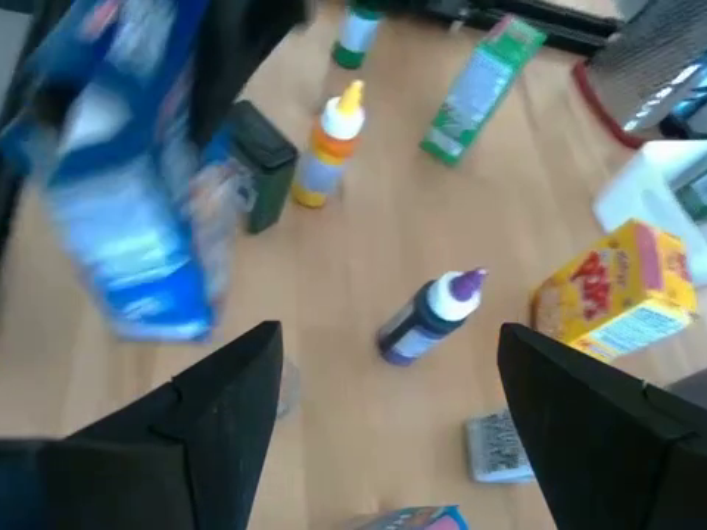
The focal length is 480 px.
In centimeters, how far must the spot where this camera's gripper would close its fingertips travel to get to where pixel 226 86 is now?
10.2

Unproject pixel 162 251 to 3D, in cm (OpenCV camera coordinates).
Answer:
(-5.7, -0.4, 14.3)

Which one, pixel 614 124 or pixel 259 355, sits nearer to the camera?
pixel 259 355

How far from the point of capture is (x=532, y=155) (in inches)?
20.57

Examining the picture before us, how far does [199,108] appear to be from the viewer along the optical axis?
0.150 meters

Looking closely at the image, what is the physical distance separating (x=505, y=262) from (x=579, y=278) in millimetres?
80

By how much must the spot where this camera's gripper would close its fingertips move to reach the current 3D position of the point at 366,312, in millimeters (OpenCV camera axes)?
(-1, 18, 256)

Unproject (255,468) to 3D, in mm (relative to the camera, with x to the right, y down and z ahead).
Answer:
(-18, 37, 87)

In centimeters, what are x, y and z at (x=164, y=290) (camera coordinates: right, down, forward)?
(-6.1, 0.8, 15.4)

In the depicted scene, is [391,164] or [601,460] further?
[391,164]

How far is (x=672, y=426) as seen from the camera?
6.2 centimetres

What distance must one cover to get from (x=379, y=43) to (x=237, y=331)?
1.218ft

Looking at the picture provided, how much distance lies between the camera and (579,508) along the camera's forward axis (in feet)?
0.253

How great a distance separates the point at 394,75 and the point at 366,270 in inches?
9.67

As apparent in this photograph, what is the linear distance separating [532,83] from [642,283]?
0.376 meters

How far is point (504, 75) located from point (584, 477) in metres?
0.362

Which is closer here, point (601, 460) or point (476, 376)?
point (601, 460)

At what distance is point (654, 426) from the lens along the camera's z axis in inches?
2.44

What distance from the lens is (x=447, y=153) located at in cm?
45.8

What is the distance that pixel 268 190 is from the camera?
32.2cm

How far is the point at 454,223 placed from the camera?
0.438 metres

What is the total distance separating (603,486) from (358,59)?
0.483m

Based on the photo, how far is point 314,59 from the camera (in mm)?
484

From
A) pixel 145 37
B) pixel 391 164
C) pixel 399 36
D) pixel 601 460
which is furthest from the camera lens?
pixel 399 36

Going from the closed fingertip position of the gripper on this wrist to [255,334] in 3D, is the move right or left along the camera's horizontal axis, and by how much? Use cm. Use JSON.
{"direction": "left", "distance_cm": 3.0}

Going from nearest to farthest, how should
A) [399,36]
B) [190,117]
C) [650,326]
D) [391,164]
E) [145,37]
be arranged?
[145,37] → [190,117] → [650,326] → [391,164] → [399,36]

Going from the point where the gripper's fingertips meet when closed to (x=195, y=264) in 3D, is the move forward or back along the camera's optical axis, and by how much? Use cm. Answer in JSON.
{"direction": "forward", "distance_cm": 4.3}
